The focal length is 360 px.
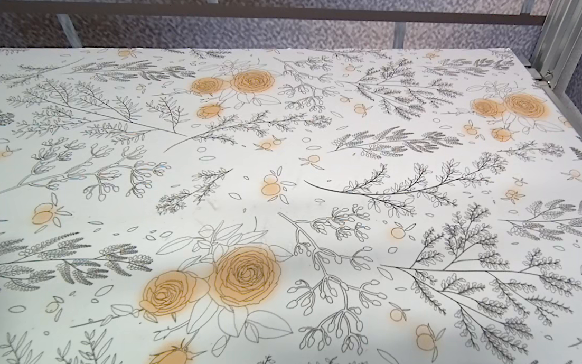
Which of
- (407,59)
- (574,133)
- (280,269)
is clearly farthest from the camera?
(407,59)

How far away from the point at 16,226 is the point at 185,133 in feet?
0.38

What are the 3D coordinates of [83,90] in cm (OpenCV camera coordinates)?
(-17.5, -7.2, 36.3)

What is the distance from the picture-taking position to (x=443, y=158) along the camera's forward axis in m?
0.27

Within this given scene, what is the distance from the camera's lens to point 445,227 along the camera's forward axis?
0.22 m

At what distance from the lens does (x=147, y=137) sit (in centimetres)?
31.1

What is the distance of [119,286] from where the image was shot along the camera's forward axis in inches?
8.54

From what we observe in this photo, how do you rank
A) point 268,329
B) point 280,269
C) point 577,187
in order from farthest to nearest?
1. point 577,187
2. point 280,269
3. point 268,329

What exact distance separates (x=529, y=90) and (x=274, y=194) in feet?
0.90

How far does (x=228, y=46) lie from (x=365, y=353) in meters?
0.36

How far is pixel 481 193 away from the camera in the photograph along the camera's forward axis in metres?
0.24

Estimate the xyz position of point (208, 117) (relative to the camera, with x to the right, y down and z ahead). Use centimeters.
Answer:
(-6.5, -4.9, 32.5)

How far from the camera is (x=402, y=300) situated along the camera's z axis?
18.8 centimetres

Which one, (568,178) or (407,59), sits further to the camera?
(407,59)

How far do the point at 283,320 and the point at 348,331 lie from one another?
0.04 m

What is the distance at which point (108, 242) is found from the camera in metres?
0.24

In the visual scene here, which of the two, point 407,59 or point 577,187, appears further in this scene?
point 407,59

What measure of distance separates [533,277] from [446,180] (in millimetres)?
88

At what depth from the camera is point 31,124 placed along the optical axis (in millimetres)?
330

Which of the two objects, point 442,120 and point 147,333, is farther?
point 442,120

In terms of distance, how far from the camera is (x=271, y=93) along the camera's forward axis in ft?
1.13

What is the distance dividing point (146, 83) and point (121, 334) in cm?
23.3

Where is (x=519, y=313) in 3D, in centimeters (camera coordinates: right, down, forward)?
(12.7, 6.8, 17.3)
